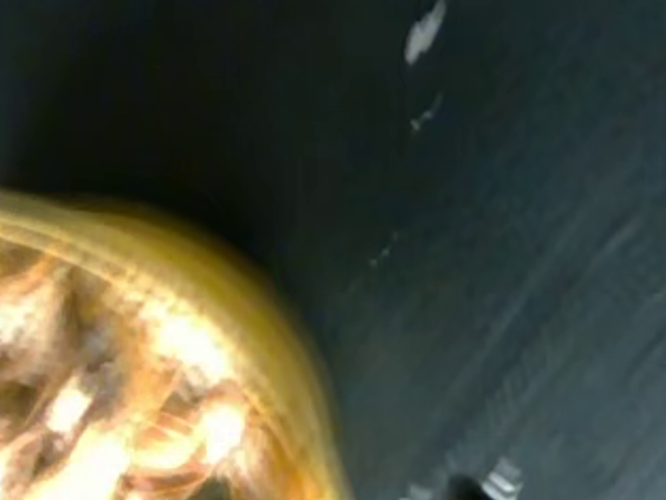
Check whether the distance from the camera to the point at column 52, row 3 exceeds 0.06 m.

Yes

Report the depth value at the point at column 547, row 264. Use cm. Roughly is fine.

14 cm

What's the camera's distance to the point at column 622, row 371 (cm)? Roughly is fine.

14 cm

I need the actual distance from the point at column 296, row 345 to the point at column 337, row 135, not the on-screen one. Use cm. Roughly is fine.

5 cm

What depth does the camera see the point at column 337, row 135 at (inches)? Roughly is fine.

5 in

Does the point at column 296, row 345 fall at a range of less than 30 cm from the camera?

Yes

